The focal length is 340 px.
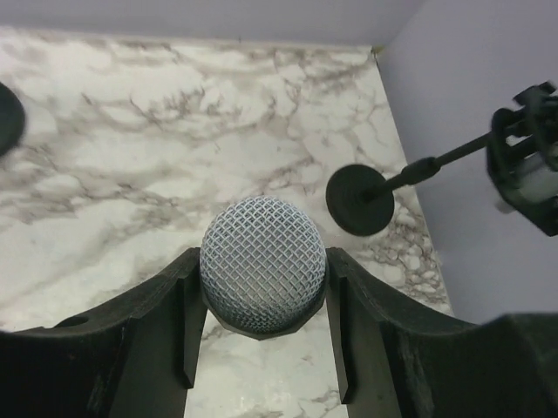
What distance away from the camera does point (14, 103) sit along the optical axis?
369mm

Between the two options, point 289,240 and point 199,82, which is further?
point 199,82

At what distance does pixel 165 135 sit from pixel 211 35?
6.92 inches

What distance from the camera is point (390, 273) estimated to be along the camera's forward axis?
0.50 metres

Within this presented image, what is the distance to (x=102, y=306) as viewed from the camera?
86 mm

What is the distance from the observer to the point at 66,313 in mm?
350

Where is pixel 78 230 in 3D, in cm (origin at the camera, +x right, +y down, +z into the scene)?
(-22.2, 2.1, 37.3)

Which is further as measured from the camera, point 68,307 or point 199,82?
point 199,82

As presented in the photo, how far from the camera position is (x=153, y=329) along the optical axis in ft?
0.27

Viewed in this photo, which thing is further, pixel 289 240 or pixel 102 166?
pixel 102 166

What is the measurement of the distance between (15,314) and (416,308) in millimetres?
397

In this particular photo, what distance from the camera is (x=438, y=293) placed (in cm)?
52.3

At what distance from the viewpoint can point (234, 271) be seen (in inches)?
4.52

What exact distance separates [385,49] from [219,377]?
59.8 centimetres

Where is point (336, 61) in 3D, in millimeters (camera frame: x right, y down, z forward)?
(93, -250, 569)

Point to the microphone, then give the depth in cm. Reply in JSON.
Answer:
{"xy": [263, 264], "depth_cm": 11.4}

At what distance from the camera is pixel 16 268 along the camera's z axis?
13.54 inches

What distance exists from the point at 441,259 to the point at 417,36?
371 mm
